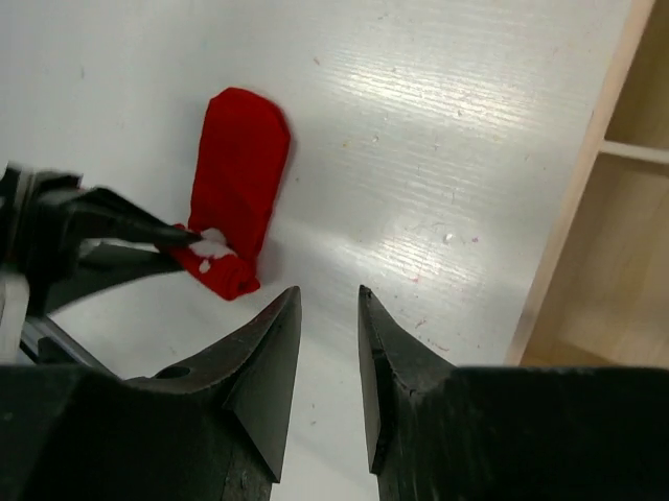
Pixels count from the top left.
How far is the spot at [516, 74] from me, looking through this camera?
19.3 centimeters.

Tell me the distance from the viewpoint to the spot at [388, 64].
Roughly 22.5 centimeters from the viewpoint.

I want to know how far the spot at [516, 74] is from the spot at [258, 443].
It comes to 19.3 centimeters.

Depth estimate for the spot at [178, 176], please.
It's roughly 33.7 centimeters from the lens.

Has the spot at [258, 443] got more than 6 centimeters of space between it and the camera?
yes

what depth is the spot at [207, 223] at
Somewhere near 32.1 centimeters.

